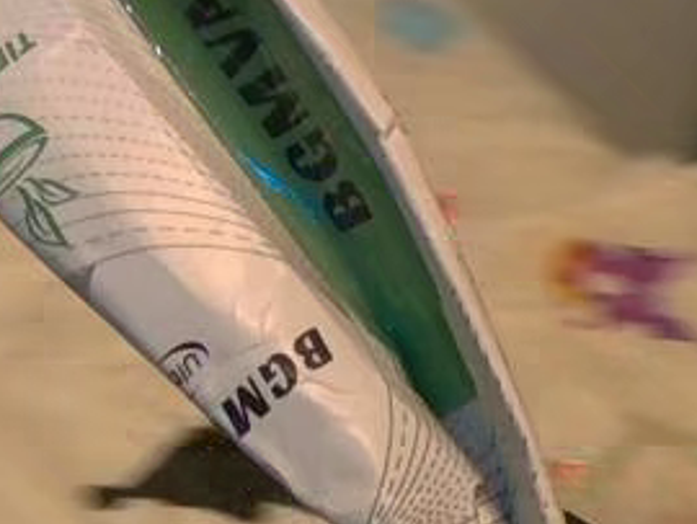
Measured from the camera, the white-and-green packet near column 194, row 151 is 3.5 in away.
The distance from the spot at pixel column 344, row 434 to the spot at pixel column 176, row 218 is 0.9 in.
From where the picture was taken, the spot at pixel column 486, row 138 is about 37.4 in away.
